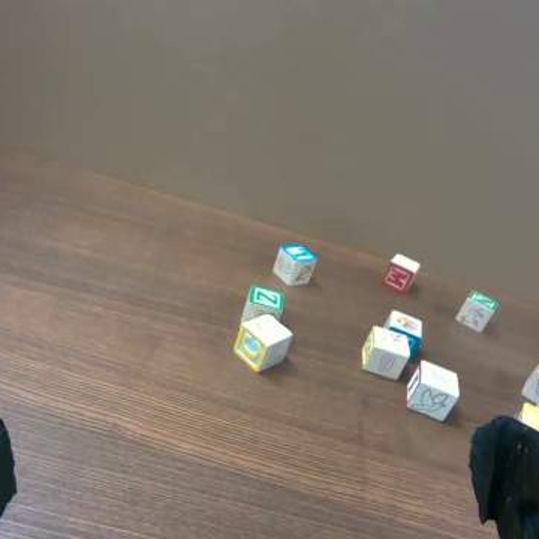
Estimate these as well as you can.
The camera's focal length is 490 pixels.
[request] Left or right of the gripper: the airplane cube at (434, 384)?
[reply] right
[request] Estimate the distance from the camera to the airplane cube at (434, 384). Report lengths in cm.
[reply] 37.3cm
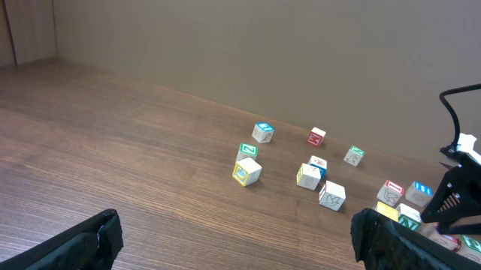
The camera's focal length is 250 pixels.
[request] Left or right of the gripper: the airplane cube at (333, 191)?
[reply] right
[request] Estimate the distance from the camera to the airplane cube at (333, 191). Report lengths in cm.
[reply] 37.5cm
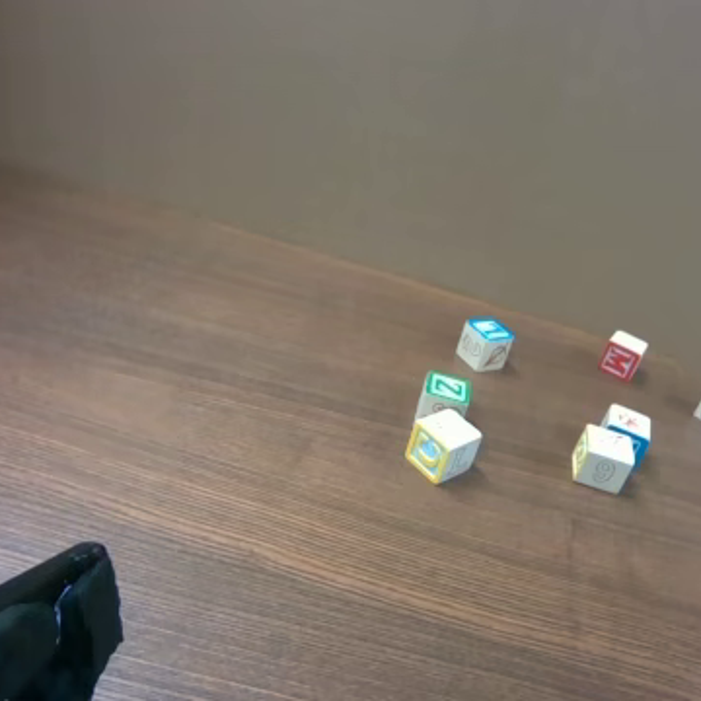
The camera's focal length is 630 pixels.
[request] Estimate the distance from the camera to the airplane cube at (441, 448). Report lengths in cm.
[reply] 36.8cm
